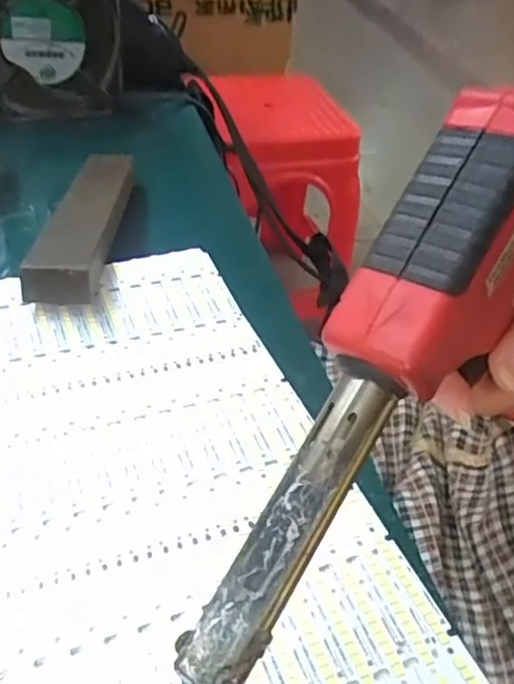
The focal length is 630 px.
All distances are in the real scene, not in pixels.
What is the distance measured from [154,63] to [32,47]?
127 millimetres

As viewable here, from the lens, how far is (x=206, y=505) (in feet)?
0.773

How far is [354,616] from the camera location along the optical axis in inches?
8.33

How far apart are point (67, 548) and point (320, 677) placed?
0.309 feet

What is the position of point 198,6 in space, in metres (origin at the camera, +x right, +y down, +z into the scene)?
(-0.128, -0.716, 1.389)

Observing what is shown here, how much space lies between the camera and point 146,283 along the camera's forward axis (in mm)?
328

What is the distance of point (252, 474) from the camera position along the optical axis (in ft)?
0.818

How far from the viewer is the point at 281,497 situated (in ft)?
0.504

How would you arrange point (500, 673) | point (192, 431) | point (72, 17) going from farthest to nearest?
point (72, 17) > point (500, 673) > point (192, 431)

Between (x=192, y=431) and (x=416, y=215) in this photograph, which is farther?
(x=192, y=431)

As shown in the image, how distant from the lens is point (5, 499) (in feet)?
0.735

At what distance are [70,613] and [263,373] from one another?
0.134 m

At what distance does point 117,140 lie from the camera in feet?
1.645

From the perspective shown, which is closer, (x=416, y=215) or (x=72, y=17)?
(x=416, y=215)

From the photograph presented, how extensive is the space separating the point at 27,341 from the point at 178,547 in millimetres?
123

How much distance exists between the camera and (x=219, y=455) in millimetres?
253

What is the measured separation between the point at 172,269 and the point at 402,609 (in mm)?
202

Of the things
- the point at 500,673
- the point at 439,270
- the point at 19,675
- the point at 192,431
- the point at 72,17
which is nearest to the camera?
the point at 439,270

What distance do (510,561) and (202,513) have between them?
0.150 metres

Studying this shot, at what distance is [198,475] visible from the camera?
245mm

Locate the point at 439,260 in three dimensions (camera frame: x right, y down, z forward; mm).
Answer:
(43, -19, 154)

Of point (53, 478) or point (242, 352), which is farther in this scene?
point (242, 352)

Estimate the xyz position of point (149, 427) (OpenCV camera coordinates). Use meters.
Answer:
(-0.045, 0.035, 0.260)
